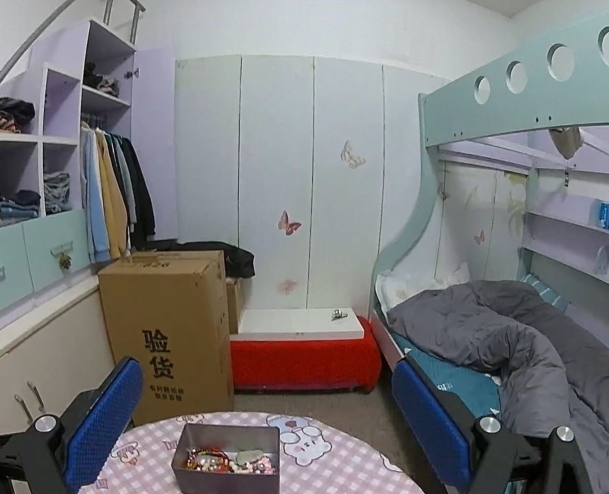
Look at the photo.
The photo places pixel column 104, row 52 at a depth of 3.9 ft.
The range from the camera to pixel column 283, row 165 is 5.4 ft.
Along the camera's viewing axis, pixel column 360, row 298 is 6.0 ft out.
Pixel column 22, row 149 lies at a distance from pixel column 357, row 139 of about 5.2 ft.
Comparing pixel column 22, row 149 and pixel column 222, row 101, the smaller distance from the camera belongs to pixel column 22, row 149.
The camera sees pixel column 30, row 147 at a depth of 2.4 ft.
